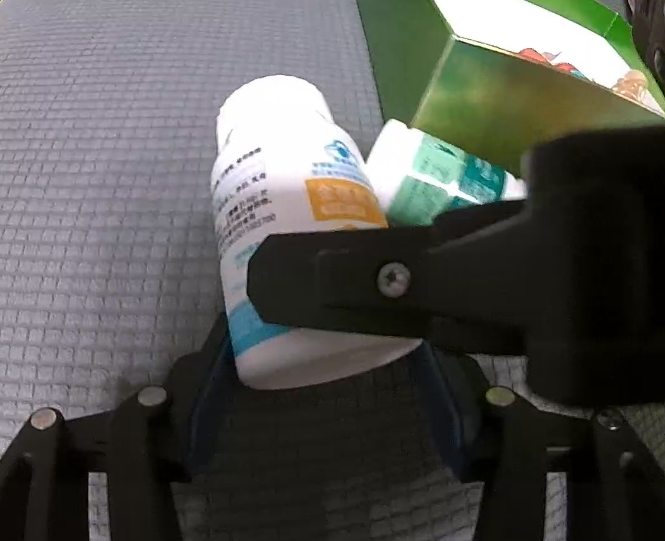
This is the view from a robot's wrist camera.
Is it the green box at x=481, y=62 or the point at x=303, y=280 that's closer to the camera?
From the camera's viewpoint, the closer of the green box at x=481, y=62 and the point at x=303, y=280 is the point at x=303, y=280.
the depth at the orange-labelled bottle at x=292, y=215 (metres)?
Seen from the camera, the orange-labelled bottle at x=292, y=215 lies at a depth of 0.090 m.
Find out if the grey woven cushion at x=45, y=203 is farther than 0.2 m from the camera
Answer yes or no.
no
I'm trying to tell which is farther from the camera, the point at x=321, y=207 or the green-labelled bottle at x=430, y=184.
Depth comparison of the point at x=321, y=207 and the green-labelled bottle at x=430, y=184: the farther is the green-labelled bottle at x=430, y=184.
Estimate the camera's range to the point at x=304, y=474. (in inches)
From where the picture was taken, the point at x=304, y=474 is about 4.0 in away.
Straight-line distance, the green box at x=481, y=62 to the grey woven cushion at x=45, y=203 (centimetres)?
A string stretched from the green box at x=481, y=62 to the grey woven cushion at x=45, y=203 would measure 17.5 cm.
